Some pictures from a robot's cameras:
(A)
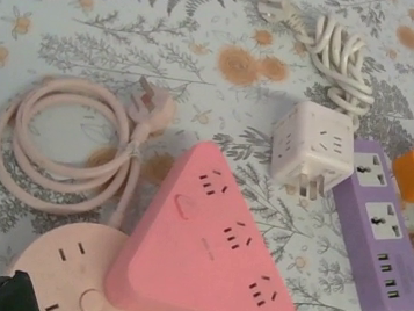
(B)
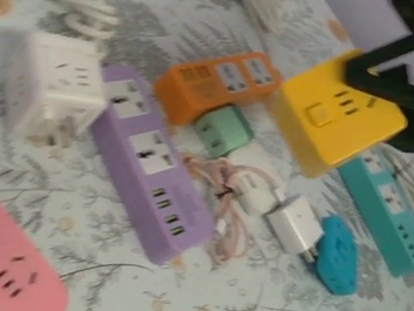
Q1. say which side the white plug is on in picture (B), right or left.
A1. left

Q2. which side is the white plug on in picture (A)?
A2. right

